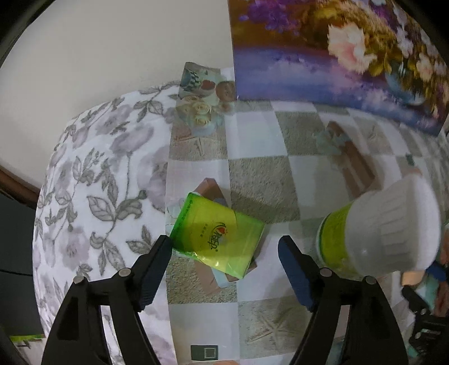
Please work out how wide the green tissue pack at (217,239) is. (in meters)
Roughly 0.059 meters.
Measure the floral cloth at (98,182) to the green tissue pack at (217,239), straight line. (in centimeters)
Just about 17.0 centimeters.
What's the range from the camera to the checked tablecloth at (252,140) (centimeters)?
Looks like 17.3 centimeters.
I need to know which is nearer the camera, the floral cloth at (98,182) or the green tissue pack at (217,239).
Pretty sure it's the green tissue pack.
